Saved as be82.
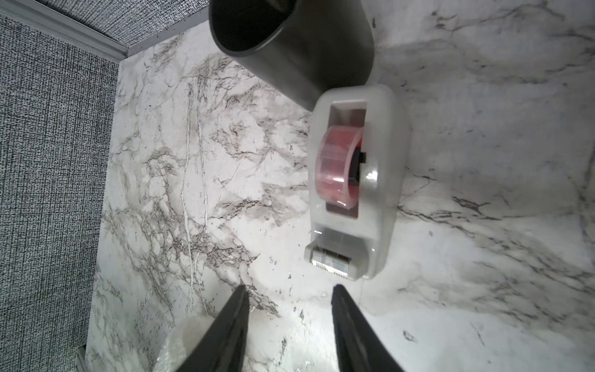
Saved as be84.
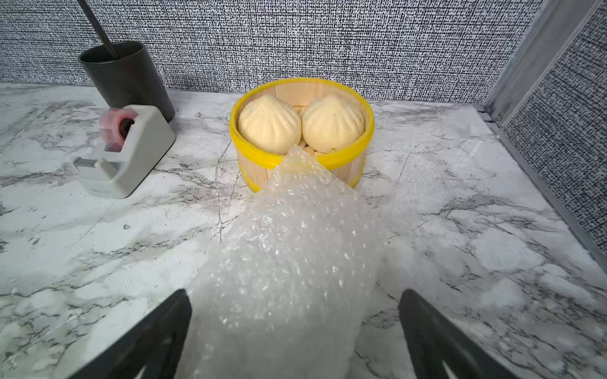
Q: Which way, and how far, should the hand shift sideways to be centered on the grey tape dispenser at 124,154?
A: left: 201 mm
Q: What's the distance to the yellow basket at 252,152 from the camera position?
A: 204 mm
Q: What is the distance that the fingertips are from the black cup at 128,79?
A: 340 mm
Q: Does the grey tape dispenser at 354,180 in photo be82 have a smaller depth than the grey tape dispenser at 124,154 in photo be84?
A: yes
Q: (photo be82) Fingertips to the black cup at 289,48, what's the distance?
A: 116 mm
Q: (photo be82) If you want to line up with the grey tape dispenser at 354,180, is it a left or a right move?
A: right
